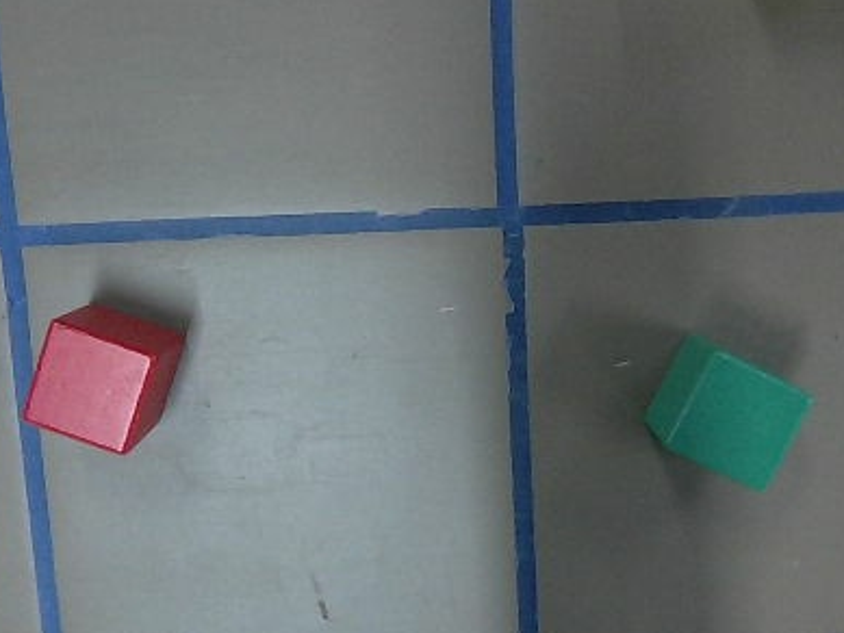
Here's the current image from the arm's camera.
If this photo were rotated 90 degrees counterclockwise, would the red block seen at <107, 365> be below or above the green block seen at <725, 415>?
below
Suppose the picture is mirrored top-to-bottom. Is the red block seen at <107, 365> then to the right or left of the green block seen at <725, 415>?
left
